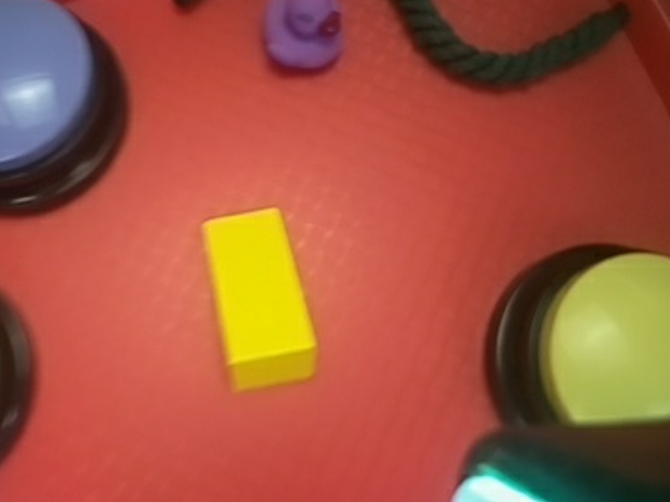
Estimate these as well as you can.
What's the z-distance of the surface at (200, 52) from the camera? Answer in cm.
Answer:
25.4cm
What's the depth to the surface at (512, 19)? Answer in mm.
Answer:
277mm
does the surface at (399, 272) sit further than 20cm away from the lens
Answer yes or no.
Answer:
yes
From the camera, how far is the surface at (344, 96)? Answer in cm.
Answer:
25.8cm
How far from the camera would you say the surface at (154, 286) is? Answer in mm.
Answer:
227mm
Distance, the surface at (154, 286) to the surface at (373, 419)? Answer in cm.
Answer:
9.7cm
